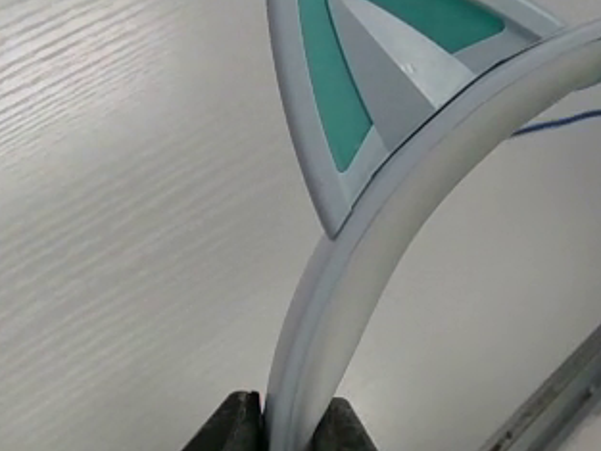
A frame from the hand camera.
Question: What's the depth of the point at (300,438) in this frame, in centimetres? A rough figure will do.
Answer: Around 12 cm.

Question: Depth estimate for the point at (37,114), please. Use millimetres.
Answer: Around 306 mm.

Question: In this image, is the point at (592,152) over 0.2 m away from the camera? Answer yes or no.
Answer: Yes.

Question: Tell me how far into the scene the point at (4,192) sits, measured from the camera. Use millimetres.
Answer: Around 294 mm.

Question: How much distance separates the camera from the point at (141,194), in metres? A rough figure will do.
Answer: Around 0.32 m.

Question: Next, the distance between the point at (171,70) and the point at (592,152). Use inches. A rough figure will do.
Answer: Around 10 in.

